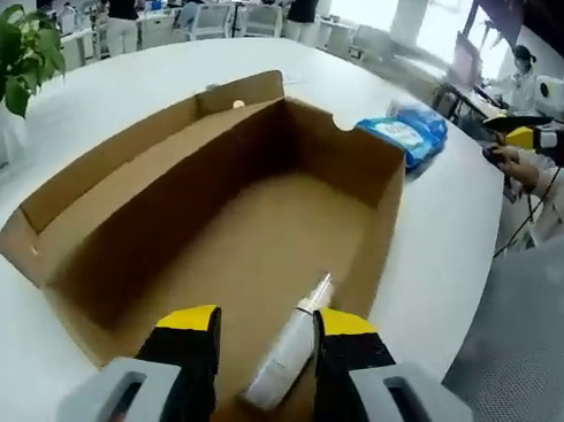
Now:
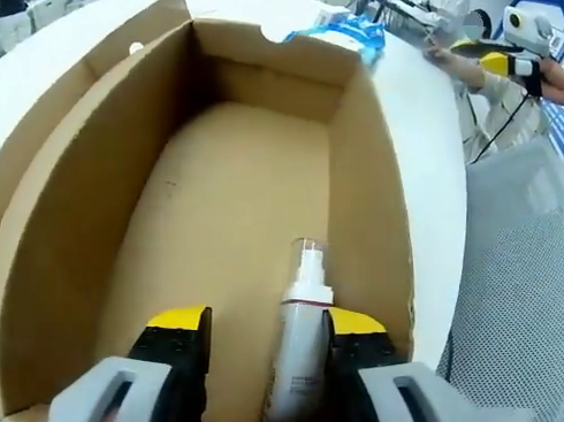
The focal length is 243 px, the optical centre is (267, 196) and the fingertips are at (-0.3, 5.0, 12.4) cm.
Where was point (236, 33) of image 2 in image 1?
[314, 116]
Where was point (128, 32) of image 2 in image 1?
[234, 91]
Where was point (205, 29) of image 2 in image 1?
[292, 107]
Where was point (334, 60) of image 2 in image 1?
[384, 153]
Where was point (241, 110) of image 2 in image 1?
[306, 178]
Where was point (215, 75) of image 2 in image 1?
[294, 144]
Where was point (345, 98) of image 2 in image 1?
[390, 185]
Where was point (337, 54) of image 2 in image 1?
[387, 149]
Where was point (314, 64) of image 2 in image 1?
[368, 155]
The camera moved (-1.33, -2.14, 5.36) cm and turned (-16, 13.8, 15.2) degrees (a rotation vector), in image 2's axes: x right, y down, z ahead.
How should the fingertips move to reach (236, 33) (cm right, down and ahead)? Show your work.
Match in image 1: (314, 116)
Lens distortion: too large to triangulate
Depth by eye ≈ 16.7 cm
Right of the camera ≈ -2.6 cm
Down from the camera ≈ -13.5 cm
Offset = (right, down, depth) - fingertips = (-2.6, -13.5, 16.7) - (-0.3, 5.0, 12.4) = (-2.3, -18.5, 4.3) cm
Is that point where the fingertips would close? no
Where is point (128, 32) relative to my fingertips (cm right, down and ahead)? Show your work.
Match in image 1: (234, 91)
Lens distortion: too large to triangulate
Depth by eye ≈ 17.4 cm
Right of the camera ≈ -14.2 cm
Down from the camera ≈ -16.7 cm
Offset = (right, down, depth) - fingertips = (-14.2, -16.7, 17.4) - (-0.3, 5.0, 12.4) = (-13.9, -21.7, 5.0) cm
Is that point where the fingertips would close? no
